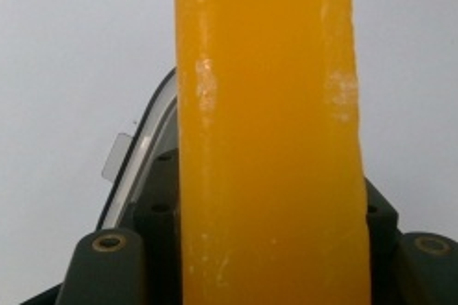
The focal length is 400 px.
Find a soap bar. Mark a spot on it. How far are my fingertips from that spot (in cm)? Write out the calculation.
Where the fingertips would meet: at (239, 175), depth ≈ 10.8 cm
Soap bar: at (274, 233), depth ≈ 7.3 cm
Ahead = object depth - fingertip depth = 7.3 - 10.8 = -3.5 cm
Right of the fingertips ≈ 0.5 cm
Down from the fingertips ≈ 1.2 cm
Distance = sqrt(ahead^2 + right^2 + down^2) = sqrt((-3.5)^2 + 0.5^2 + 1.2^2) = 3.7 cm
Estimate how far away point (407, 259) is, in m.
0.073
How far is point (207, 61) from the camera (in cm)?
7.6
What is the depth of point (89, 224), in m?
0.225
